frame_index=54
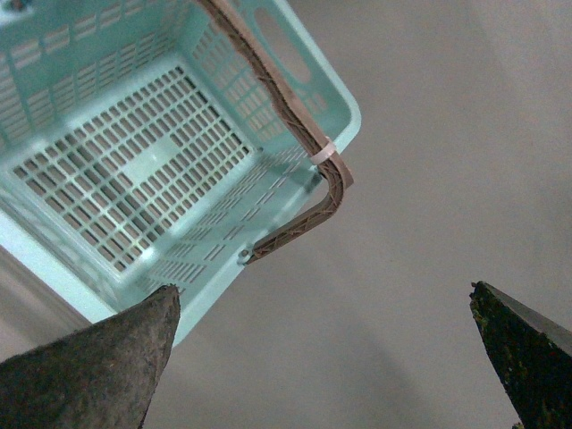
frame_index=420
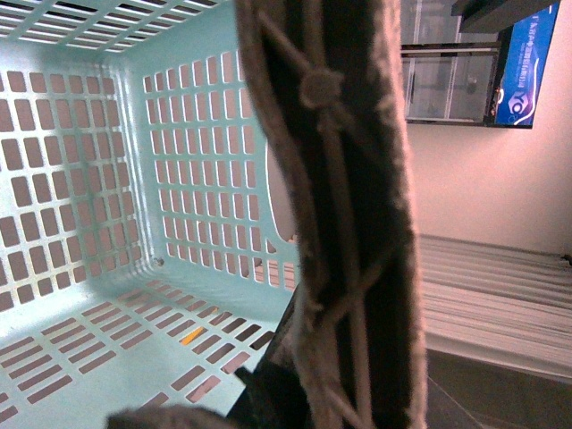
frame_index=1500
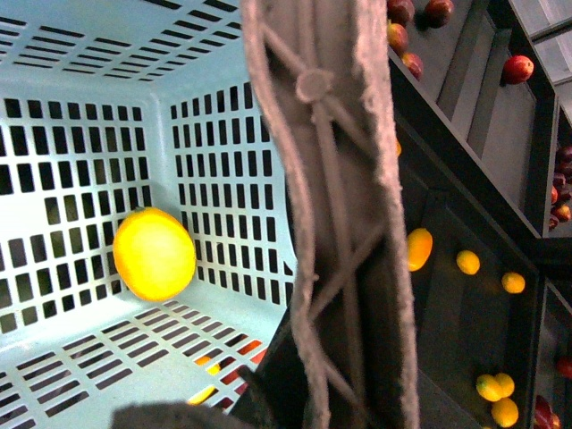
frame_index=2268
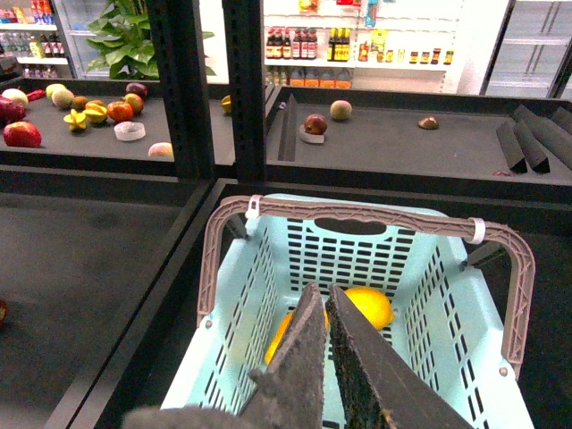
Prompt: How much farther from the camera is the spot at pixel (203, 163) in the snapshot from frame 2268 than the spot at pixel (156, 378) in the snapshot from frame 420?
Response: 59.1 cm.

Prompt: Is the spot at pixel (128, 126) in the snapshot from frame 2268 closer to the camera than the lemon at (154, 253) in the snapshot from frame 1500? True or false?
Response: False.

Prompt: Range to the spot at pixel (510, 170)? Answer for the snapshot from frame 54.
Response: ~86.4 cm.

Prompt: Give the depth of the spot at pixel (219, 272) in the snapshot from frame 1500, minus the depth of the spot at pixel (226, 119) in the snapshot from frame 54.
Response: -20.5 cm.

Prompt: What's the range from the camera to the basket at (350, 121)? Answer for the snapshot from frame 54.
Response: ~43.5 cm.

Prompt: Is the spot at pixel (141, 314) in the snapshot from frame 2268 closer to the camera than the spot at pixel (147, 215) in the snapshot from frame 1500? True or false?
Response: False.

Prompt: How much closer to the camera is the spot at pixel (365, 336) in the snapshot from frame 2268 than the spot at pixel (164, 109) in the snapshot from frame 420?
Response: 21.6 cm.

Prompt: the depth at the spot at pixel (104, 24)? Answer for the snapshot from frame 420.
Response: ~24.2 cm.

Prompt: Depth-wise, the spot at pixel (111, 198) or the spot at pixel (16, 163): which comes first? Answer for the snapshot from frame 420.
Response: The spot at pixel (16, 163).

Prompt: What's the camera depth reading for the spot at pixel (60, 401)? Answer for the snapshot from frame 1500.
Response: ~21.7 cm.

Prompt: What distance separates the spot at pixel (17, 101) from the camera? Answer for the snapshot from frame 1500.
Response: ~24.9 cm.

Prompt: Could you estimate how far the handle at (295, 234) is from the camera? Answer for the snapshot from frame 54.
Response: ~29.6 cm.

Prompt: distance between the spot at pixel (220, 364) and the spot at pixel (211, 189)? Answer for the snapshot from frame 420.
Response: ~13.8 cm.

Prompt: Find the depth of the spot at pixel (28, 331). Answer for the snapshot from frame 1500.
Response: ~26.8 cm.

